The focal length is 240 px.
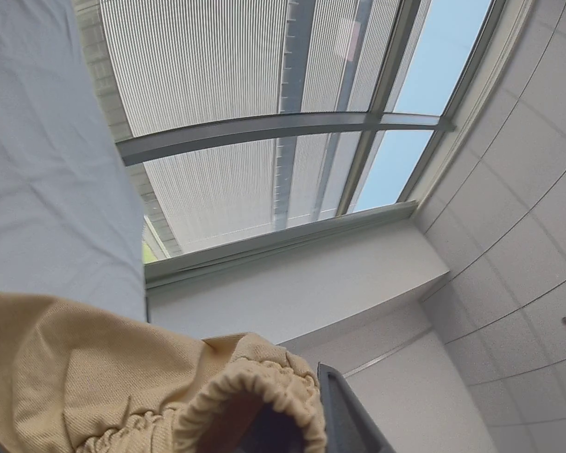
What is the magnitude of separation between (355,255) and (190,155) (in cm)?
169.2

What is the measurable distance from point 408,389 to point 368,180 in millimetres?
2350

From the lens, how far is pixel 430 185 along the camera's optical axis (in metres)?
2.290

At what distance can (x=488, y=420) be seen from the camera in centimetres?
168.3

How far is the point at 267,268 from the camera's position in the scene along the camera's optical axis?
6.805 ft

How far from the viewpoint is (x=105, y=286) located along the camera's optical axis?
0.711m

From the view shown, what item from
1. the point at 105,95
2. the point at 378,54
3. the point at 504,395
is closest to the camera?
the point at 105,95

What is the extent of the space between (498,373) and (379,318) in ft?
4.967

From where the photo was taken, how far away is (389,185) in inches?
94.86

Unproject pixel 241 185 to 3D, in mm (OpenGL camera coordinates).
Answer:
(-292, 288, -1675)

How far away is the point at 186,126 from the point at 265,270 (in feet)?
4.219

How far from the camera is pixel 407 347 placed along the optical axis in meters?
2.401

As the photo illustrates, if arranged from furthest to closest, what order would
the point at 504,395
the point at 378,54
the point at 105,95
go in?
the point at 504,395 > the point at 378,54 > the point at 105,95

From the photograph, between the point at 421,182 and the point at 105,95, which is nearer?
the point at 105,95

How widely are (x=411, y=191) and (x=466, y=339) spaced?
1855 millimetres

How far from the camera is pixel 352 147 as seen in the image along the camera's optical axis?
71.84 inches

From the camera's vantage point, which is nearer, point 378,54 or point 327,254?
point 378,54

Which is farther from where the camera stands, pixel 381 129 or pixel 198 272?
pixel 198 272

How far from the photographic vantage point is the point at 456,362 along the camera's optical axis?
221.9cm

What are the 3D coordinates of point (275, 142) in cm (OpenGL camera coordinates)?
(-5.4, 54.0, -151.0)

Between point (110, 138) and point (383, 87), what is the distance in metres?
1.646

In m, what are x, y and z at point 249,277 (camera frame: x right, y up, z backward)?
(-0.286, -0.427, -2.011)

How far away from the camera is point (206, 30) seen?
3.120 ft
